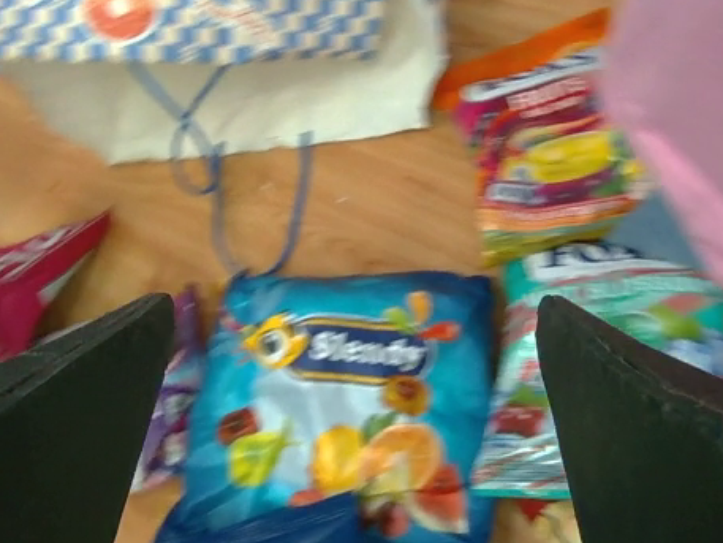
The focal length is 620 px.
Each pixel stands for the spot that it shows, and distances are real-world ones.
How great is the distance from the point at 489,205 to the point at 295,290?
0.130 m

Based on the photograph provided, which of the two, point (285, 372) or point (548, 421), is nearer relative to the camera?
point (548, 421)

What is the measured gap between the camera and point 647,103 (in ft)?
0.610

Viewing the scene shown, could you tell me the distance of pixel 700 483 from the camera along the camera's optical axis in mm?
77

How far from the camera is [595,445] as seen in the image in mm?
113

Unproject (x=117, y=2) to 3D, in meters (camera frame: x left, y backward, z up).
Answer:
(0.159, -0.393, 0.176)

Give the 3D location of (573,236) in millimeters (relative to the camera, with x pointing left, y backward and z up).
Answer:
(-125, -358, 21)

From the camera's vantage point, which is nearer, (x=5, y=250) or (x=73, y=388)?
(x=73, y=388)

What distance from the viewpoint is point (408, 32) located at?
0.438m

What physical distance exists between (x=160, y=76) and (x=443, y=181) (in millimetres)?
228

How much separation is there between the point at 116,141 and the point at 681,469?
50.9 centimetres

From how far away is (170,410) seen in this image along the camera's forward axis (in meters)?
0.403

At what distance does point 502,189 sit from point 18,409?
12.78 inches

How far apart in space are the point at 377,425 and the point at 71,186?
0.361 meters

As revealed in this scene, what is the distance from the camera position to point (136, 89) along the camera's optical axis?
465 millimetres

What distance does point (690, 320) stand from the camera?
0.303m

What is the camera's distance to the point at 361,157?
1.507 feet

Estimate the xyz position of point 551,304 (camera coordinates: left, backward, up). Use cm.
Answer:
(-4.4, -14.1, -0.8)

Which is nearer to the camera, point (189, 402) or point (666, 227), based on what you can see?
point (666, 227)

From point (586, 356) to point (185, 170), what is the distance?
44.2cm

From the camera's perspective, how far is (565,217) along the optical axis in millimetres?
358

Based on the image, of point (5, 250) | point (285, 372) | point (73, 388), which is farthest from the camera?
point (5, 250)

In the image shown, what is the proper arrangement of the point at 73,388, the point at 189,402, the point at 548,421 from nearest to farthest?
the point at 73,388 < the point at 548,421 < the point at 189,402
